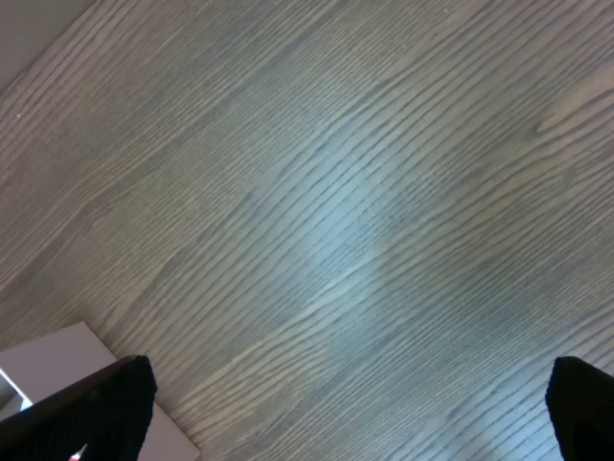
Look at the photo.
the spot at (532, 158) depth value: 0.355 m
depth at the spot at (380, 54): 0.381 m
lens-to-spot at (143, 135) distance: 0.437 m
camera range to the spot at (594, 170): 0.344 m
